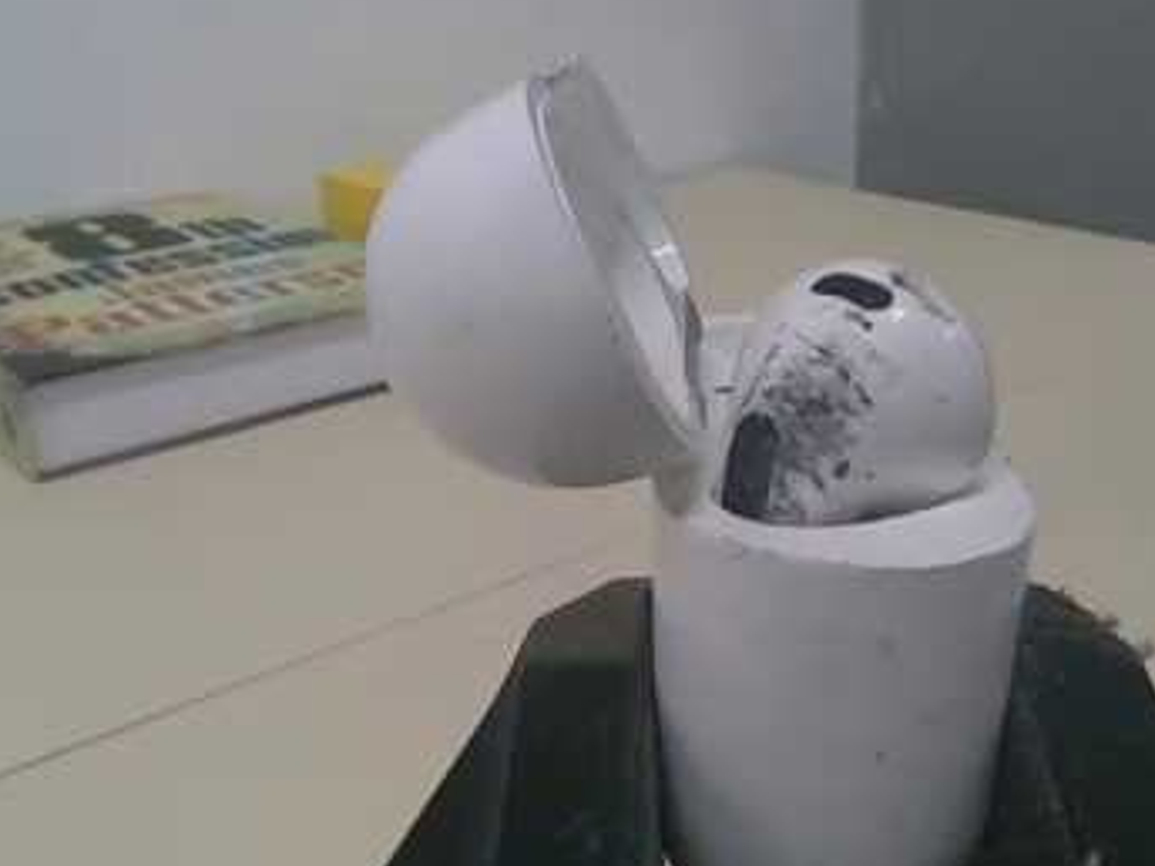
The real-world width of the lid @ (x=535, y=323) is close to 1.8 cm.
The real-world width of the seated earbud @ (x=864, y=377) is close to 1.4 cm.
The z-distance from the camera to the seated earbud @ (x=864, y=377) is 6.6 cm.
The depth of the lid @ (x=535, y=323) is 6.3 cm.
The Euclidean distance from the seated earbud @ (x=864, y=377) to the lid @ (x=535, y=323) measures 1.7 cm.
